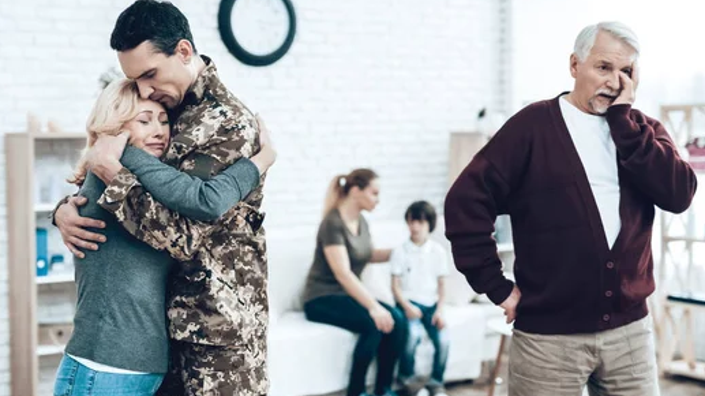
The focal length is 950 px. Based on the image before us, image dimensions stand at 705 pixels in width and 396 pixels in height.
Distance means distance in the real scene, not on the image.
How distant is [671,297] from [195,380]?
388 centimetres

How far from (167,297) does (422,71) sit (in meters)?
4.24

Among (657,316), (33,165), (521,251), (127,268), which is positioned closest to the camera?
(127,268)

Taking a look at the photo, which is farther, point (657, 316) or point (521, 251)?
point (657, 316)

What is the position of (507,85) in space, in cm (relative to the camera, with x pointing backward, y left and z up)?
(-631, -103, 75)

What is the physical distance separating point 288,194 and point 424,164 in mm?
1005

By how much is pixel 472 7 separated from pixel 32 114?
3.02 metres

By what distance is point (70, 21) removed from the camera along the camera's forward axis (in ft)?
15.7

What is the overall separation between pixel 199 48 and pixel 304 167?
95cm

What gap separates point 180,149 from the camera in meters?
1.98

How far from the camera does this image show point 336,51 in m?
5.71

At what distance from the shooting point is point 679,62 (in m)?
5.79

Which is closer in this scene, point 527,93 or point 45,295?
point 45,295

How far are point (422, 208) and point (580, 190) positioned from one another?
106 inches

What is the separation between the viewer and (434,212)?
5.06 metres

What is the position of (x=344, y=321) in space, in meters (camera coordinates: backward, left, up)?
(-4.80, 0.04, -0.63)

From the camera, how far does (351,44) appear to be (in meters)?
5.76

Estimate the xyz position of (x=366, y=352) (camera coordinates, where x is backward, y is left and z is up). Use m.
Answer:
(-4.73, -0.07, -0.77)

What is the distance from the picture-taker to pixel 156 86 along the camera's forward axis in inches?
79.7

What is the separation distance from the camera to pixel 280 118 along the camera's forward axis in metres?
5.51

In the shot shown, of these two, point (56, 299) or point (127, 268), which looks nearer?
point (127, 268)

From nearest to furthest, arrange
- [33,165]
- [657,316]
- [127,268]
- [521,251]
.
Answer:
[127,268] → [521,251] → [33,165] → [657,316]

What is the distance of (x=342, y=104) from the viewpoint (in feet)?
18.9
